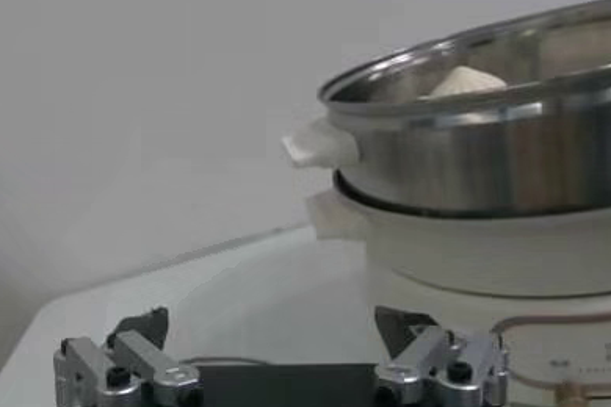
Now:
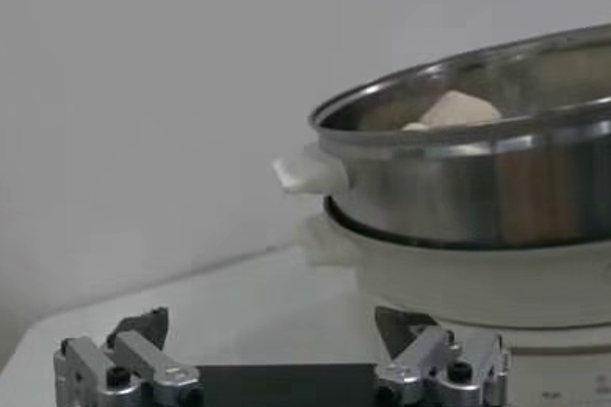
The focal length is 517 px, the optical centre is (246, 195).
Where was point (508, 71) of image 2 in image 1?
[518, 46]
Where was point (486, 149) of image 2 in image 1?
[496, 117]
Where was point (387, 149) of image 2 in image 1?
[396, 120]
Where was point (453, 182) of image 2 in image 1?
[463, 151]
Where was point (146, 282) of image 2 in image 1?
[155, 263]
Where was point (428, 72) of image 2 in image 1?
[438, 49]
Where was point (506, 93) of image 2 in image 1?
[516, 67]
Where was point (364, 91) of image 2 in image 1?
[373, 68]
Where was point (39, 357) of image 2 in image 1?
[51, 336]
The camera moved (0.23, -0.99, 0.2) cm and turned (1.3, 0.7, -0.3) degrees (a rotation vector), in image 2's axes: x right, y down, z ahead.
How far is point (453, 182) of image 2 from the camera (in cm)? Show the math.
Same point in image 1: (463, 151)
Lens distortion: small
Without the rotation = (463, 151) rotated by (-1.3, -0.7, 0.3) degrees = (455, 164)
Shift in y = 164 - 182 = -18 px
Pixels from centre = 164 - 195 = -31 px
Depth = (focal length × move down - pixels from centre × move ahead) / shift = (517 × (-0.99) - (-31) × 0.2) / (-18) = (-511.83 - (-6.2)) / (-18) = -505.63 / (-18) = 28.1 cm
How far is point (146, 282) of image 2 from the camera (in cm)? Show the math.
Same point in image 1: (155, 263)
Lens distortion: small
Without the rotation = (155, 263) rotated by (-1.3, -0.7, 0.3) degrees = (148, 275)
Shift in y = 275 - 282 = -7 px, too small to triangulate
Depth ≈ 73.0 cm
